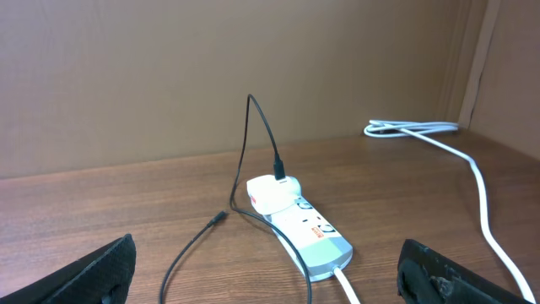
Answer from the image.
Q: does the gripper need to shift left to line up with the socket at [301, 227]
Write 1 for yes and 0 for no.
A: 0
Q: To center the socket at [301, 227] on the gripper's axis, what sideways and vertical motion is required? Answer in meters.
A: right: 0.041, down: 0.156
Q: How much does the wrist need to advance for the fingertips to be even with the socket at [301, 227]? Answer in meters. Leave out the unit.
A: 0.199
